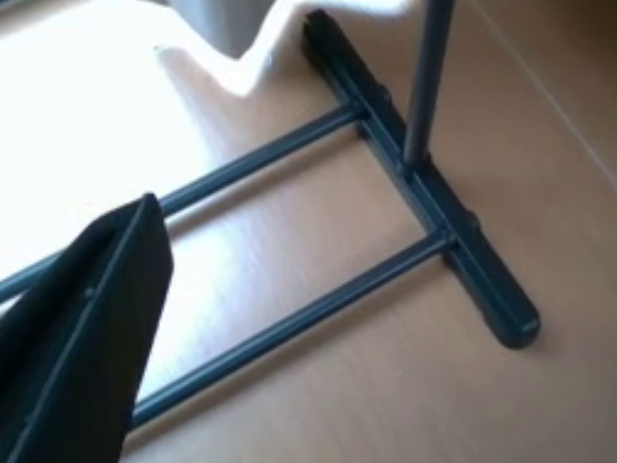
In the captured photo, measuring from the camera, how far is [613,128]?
0.818 metres

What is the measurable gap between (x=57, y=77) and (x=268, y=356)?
1.217 ft

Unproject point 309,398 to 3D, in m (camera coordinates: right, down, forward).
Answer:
(0.003, 0.150, 0.728)

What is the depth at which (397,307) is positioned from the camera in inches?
29.77

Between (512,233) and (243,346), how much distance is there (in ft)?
0.920

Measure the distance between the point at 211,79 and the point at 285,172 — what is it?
0.437ft

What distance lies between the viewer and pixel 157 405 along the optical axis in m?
0.720

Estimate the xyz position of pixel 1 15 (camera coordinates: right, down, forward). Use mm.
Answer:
(-319, -227, 896)

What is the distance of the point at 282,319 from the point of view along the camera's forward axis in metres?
0.748

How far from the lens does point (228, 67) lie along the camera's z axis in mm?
867

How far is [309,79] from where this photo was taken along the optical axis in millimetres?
859

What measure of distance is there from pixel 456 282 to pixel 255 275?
191 millimetres

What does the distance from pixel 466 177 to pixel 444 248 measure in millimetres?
89

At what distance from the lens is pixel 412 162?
769 mm

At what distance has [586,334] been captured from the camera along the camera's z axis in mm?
734

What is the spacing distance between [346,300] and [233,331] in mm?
108

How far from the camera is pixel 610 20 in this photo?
0.872 m

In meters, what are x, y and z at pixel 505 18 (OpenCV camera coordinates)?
(0.219, -0.237, 0.879)
